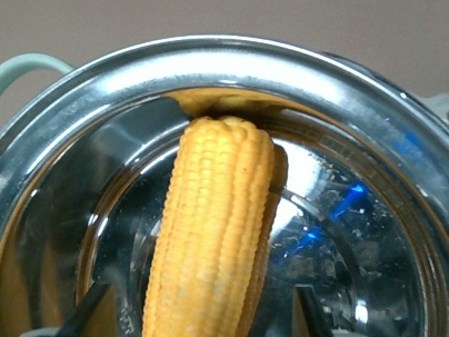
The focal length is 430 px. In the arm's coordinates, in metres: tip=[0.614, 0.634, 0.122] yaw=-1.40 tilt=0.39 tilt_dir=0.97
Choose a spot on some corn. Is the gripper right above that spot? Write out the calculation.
Corn: at (211, 247)
Spot straight below the gripper: (233, 289)
Gap right in the image ≈ -0.008 m
Gap up in the image ≈ 0.020 m
Image right, in the arm's axes = (cos(yaw), sin(yaw)) = (cos(-1.40), sin(-1.40)) = (0.170, -0.985)
Image up, in the arm's axes = (-sin(yaw), cos(yaw)) = (0.985, 0.170)
Move = gap right × image right + gap up × image up = -0.008 × (0.170, -0.985) + 0.020 × (0.985, 0.170) = (0.018, 0.011) m
Target = tip + move = (0.614, 0.634) + (0.018, 0.011) = (0.632, 0.645) m
Length of the move = √(0.018² + 0.011²) = 0.021 m
Lined up (within 0.02 m)? 0.021 ≥ 0.02, so no
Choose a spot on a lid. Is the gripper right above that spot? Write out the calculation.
Lid: at (393, 221)
Spot straight below the gripper: (233, 289)
Gap right in the image ≈ 0.073 m
Gap up in the image ≈ 0.030 m
Image right, in the arm's axes = (cos(yaw), sin(yaw)) = (cos(-1.40), sin(-1.40)) = (0.170, -0.985)
Image up, in the arm's axes = (-sin(yaw), cos(yaw)) = (0.985, 0.170)
Move = gap right × image right + gap up × image up = 0.073 × (0.170, -0.985) + 0.030 × (0.985, 0.170) = (0.042, -0.067) m
Target = tip + move = (0.614, 0.634) + (0.042, -0.067) = (0.656, 0.567) m
Length of the move = √(0.042² + (-0.067)²) = 0.079 m
Lined up (within 0.02 m)? 0.079 ≥ 0.02, so no
